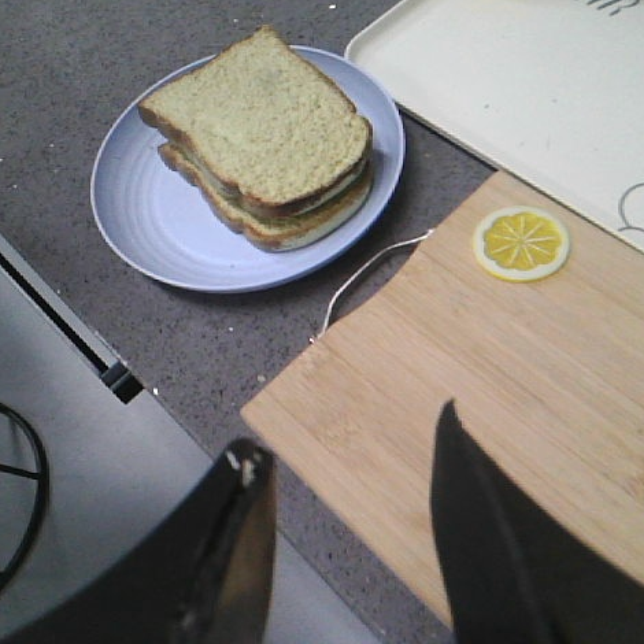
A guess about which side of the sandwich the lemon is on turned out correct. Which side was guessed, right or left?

Right

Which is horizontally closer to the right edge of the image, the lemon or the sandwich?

The lemon

